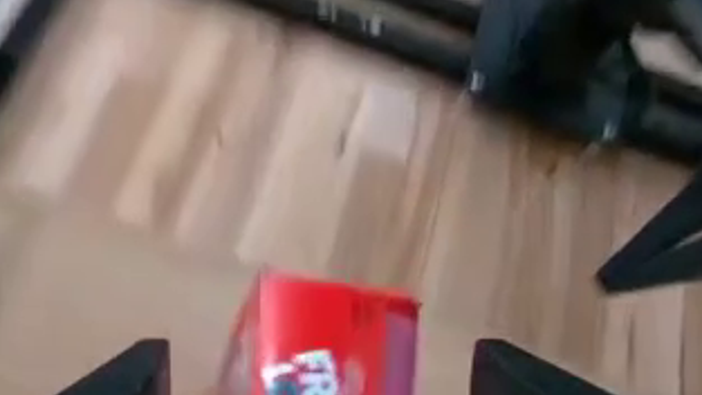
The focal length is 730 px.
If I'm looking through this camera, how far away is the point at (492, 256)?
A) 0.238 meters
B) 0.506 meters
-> B
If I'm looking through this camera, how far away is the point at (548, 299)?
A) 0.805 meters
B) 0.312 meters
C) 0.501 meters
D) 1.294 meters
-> C
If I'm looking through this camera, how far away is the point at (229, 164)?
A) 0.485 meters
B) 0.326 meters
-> A
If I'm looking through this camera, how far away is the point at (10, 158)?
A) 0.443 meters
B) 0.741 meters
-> A
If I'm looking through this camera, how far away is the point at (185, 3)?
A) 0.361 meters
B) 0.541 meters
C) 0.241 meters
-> B
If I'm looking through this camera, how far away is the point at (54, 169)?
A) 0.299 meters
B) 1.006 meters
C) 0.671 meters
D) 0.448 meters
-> D
